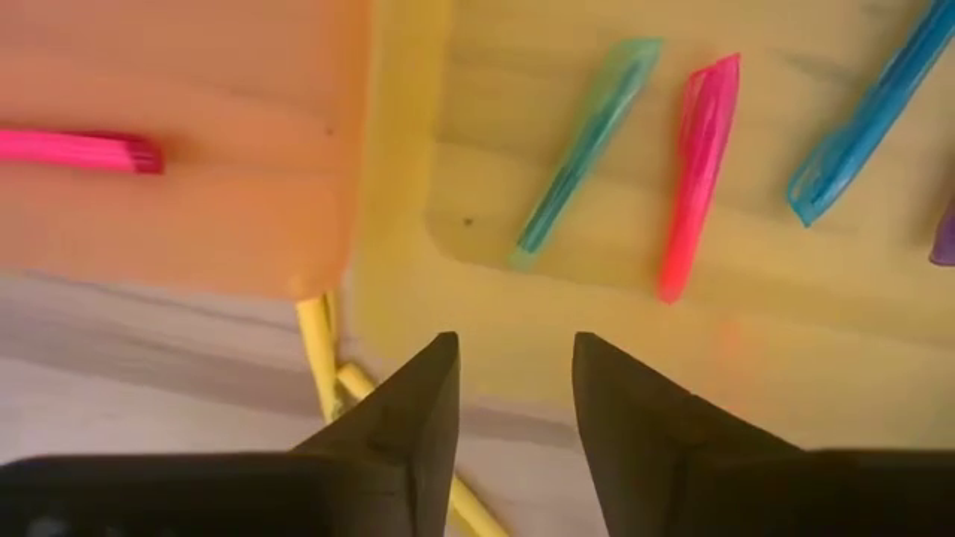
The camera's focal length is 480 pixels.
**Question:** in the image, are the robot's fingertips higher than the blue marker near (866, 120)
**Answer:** No.

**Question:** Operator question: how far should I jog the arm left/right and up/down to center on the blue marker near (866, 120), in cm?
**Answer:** Move the gripper 11.8 cm to the right and 4.7 cm up.

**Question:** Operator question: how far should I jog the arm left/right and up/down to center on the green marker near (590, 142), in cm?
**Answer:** Move the gripper 3.1 cm to the right and 3.8 cm up.

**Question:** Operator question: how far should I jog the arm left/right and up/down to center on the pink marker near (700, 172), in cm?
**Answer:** Move the gripper 6.8 cm to the right and 3.0 cm up.

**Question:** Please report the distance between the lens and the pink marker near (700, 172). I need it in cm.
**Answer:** 16.5 cm from the camera.

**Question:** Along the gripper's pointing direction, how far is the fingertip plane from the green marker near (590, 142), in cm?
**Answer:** That'd be 8.2 cm.

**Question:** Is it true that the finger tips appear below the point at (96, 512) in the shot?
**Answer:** No.

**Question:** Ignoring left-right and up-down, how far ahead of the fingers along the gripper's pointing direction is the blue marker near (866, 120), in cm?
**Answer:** About 6.8 cm.

